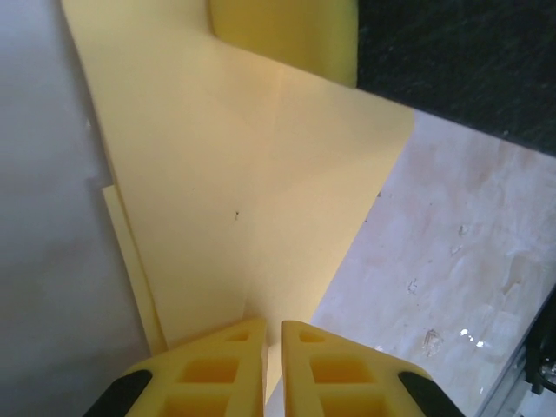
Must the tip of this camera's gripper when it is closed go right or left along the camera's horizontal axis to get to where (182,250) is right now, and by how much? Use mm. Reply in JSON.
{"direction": "left", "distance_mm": 22}

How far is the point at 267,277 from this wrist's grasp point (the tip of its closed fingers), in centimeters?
1.6

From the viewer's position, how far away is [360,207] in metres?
0.115

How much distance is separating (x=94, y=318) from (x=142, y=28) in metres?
0.059

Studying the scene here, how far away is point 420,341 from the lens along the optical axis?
0.162 metres

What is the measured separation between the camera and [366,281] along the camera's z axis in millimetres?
126

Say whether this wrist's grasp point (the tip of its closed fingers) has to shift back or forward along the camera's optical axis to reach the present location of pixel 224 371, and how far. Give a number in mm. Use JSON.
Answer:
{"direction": "back", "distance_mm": 22}

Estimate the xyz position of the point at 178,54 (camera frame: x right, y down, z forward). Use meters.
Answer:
(-0.020, -0.033, 0.071)

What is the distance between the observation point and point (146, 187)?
0.072m

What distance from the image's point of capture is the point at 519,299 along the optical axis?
0.249 metres

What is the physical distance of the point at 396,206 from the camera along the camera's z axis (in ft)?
0.426

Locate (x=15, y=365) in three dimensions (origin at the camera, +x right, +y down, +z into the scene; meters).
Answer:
(-0.048, 0.029, 0.063)

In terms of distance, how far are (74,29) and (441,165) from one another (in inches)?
5.44

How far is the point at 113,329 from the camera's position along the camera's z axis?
73 millimetres

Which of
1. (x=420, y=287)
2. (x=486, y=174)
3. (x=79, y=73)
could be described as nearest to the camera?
(x=79, y=73)

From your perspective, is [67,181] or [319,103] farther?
[319,103]

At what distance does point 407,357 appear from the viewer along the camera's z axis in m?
0.157

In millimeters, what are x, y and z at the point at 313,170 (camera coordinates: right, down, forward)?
(12, -12, 100)

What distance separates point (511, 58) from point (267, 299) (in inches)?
3.08

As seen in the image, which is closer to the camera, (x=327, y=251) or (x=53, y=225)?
(x=53, y=225)

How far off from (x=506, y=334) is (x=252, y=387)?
259 millimetres

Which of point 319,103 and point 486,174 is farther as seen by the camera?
point 486,174

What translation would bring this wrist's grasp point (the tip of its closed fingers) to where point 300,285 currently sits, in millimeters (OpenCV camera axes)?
(8, -12, 11)

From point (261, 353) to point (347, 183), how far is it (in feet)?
0.194

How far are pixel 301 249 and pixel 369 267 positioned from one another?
0.037 metres

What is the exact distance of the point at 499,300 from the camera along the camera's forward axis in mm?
222

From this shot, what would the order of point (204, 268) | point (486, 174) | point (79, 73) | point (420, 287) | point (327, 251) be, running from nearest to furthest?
point (79, 73)
point (204, 268)
point (327, 251)
point (420, 287)
point (486, 174)
